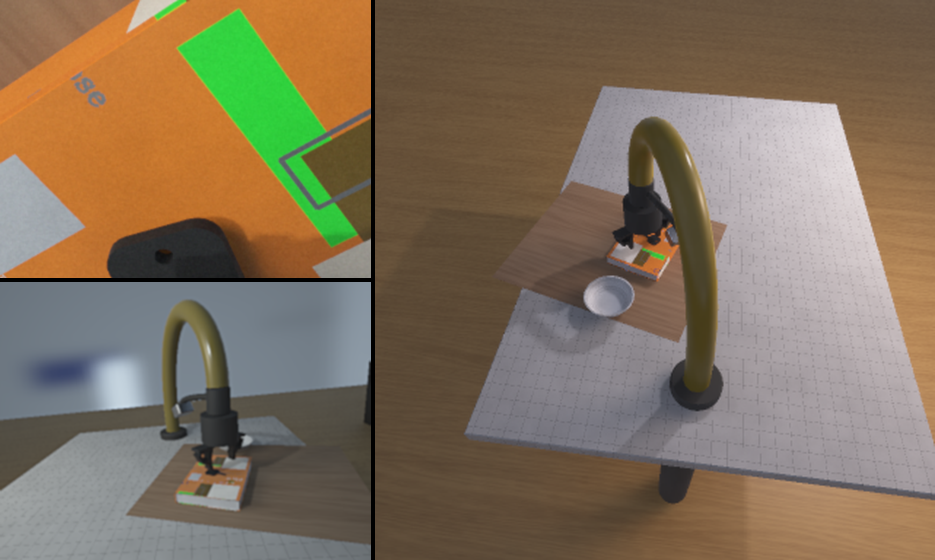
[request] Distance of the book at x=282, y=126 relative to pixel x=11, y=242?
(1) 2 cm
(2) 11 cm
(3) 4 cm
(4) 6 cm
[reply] 4
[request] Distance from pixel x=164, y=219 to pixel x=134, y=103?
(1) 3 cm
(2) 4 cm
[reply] 1
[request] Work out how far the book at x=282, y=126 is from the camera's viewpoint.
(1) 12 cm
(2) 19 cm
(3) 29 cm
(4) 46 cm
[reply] 1
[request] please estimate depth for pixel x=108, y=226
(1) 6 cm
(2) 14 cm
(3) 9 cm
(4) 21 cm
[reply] 2
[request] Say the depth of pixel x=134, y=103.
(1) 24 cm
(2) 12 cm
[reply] 2
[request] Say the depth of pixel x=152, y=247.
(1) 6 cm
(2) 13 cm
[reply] 2
